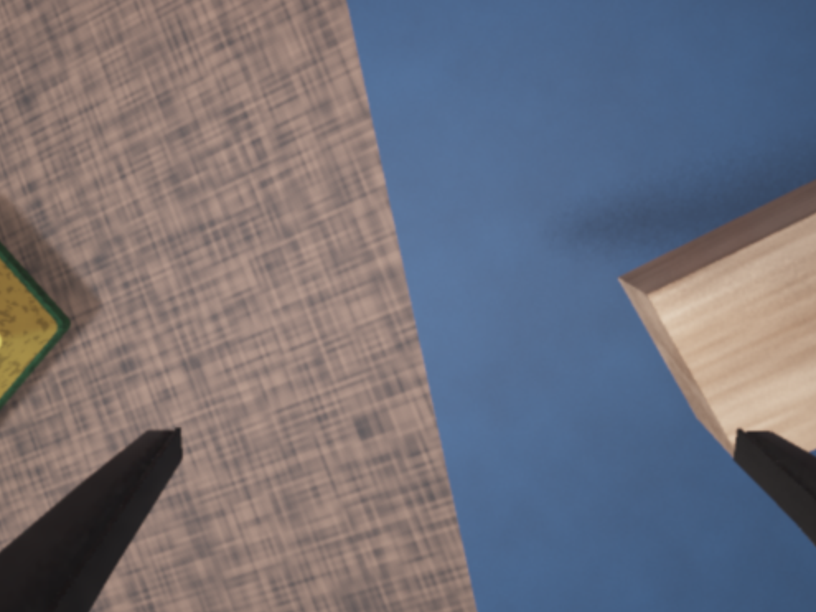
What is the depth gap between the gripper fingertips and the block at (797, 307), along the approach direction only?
Something like 48 mm.

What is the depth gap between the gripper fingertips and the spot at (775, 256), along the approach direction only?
Something like 51 mm.

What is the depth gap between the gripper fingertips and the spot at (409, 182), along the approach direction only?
Something like 114 mm.

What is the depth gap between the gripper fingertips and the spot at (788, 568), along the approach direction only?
Something like 72 mm.

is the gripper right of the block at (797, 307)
Nope.

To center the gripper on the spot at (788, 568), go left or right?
I'm going with right.

